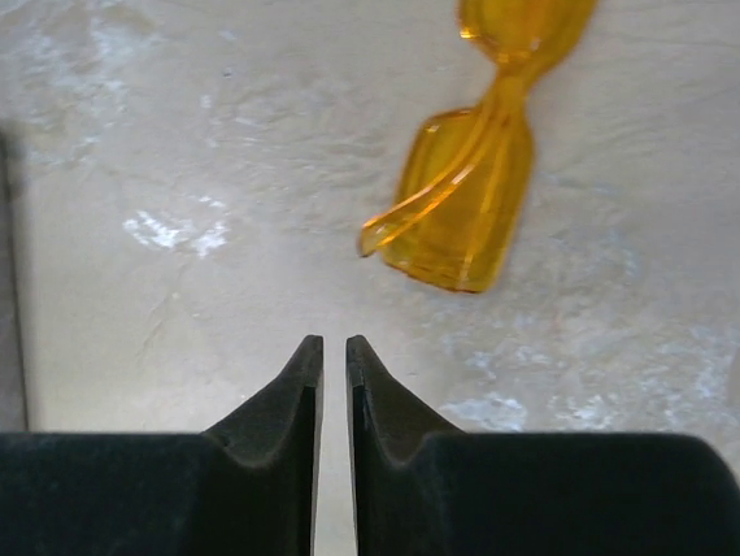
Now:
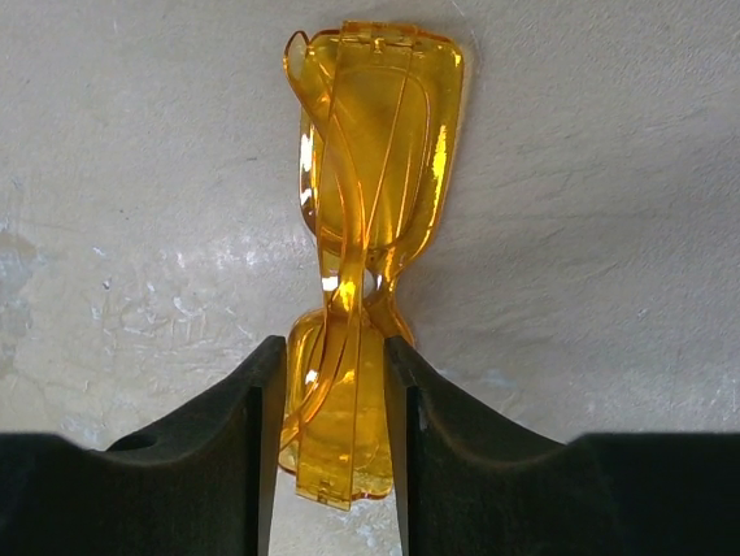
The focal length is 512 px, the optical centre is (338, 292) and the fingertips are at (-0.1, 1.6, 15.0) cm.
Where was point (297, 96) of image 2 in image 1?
out of view
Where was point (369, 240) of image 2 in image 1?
[521, 45]
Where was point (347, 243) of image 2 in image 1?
[499, 41]
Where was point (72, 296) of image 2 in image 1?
[182, 81]
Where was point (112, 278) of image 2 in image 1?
[235, 65]
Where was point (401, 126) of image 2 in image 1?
out of view
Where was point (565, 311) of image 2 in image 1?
[672, 128]
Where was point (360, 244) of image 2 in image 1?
[511, 43]
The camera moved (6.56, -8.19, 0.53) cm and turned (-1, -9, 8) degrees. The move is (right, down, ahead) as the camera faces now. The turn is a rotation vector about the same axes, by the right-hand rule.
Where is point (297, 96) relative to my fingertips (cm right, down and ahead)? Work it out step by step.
In image 1: out of view, so can't triangulate
Depth by eye ~ 14.7 cm
Right of the camera = (x - centre x) * depth / focal length = (297 - 338) * 14.7 / 512 = -1.2 cm
Down from the camera = (y - centre y) * depth / focal length = (96 - 292) * 14.7 / 512 = -5.6 cm
Offset = (right, down, depth) - fingertips = (-1.2, -5.6, 14.7) - (-0.1, 1.6, 15.0) = (-1.1, -7.2, -0.3) cm
Would closing now pinch that exact spot? no
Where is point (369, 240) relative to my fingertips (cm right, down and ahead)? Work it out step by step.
In image 1: (521, 45)
Lens distortion: small
Without the rotation = (521, 45) rotated by (1, 9, -8) degrees = (579, -14)
Disparity in y = -14 - 240 = -254 px
Pixels from centre = -14 - 292 = -306 px
Depth = (focal length * move down - pixels from centre * move ahead) / disparity = (512 * (-8.19) - (-306) * 0.53) / (-254) = (-4193.28 - (-162.18)) / (-254) = -4031.1 / (-254) = 15.9 cm
Right of the camera = (x - centre x) * depth / focal length = (369 - 338) * 15.9 / 512 = 1.0 cm
Down from the camera = (y - centre y) * depth / focal length = (240 - 292) * 15.9 / 512 = -1.6 cm
Offset = (right, down, depth) - fingertips = (1.0, -1.6, 15.9) - (-0.1, 1.6, 15.0) = (1.1, -3.2, 0.9) cm
Would closing now pinch that exact spot? no
